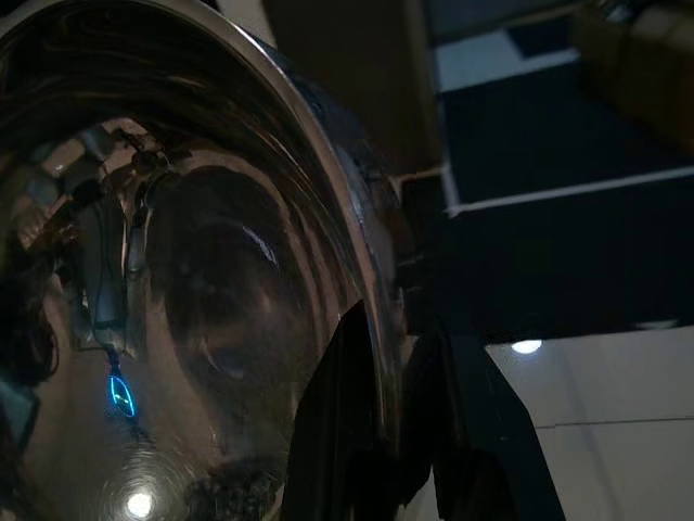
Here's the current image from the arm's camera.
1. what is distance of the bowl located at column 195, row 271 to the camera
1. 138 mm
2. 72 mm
1
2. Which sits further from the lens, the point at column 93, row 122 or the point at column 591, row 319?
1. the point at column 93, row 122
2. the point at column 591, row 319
2
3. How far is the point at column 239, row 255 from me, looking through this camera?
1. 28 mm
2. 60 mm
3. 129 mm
3
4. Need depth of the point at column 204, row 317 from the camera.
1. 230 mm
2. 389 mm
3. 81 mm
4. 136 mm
4
